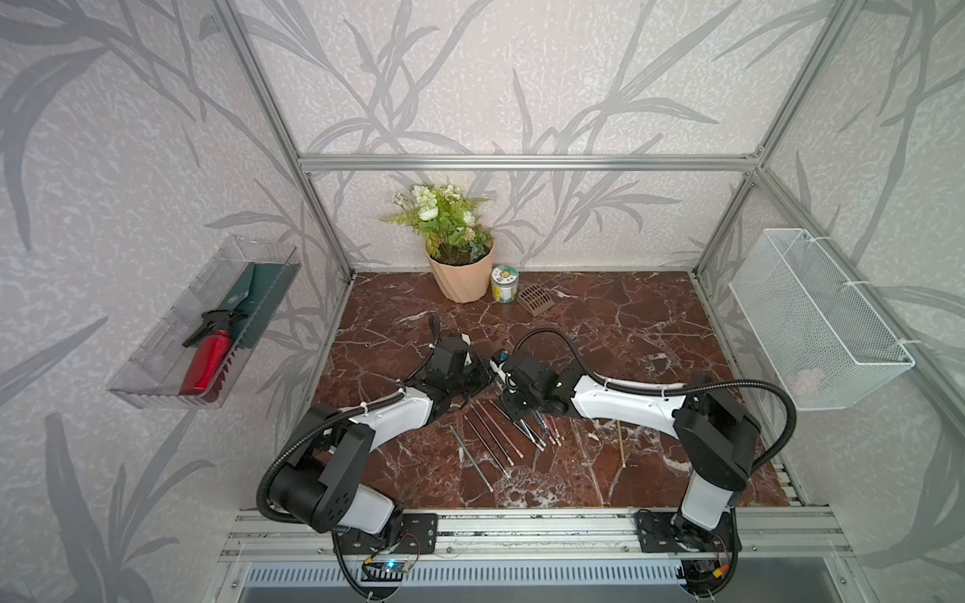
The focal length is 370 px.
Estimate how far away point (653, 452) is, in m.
0.859
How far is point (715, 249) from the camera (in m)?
1.178
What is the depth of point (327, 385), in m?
0.969
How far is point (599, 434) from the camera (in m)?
0.887
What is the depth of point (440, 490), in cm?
81.0
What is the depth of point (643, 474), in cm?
82.8
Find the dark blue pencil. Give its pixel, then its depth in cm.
(484, 444), 86.6 cm
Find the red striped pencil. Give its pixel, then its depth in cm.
(500, 430), 88.7 cm
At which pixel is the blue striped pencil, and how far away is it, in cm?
(498, 445), 86.5 cm
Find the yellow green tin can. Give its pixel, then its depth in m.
(504, 279), 1.089 m
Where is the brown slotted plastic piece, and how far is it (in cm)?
(535, 299), 112.4 cm
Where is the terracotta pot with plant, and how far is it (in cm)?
(459, 250), 105.9 cm
